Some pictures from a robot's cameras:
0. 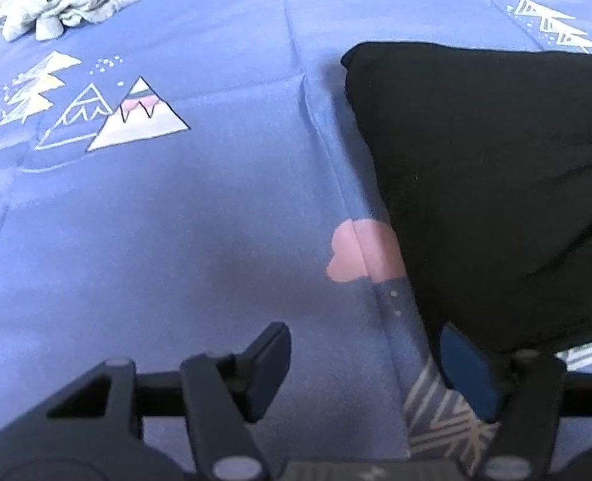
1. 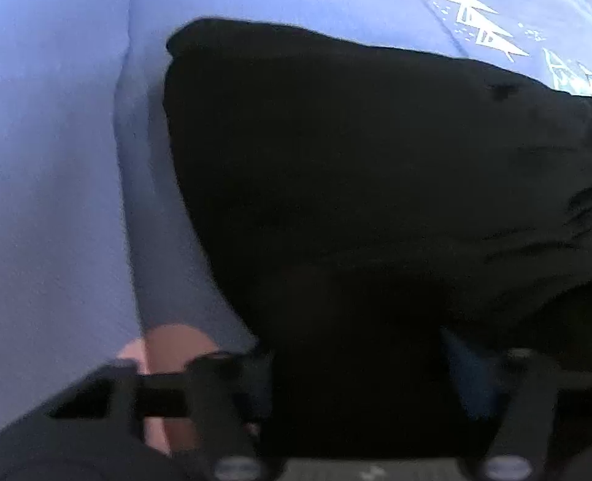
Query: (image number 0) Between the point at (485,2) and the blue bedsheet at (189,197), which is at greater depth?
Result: the point at (485,2)
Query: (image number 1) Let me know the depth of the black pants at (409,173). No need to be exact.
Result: 16 centimeters
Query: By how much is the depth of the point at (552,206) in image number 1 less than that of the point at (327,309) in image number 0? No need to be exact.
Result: 8 centimeters
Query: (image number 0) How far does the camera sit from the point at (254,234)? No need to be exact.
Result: 28 centimeters
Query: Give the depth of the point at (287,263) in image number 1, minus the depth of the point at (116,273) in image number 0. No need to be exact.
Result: -12 centimeters
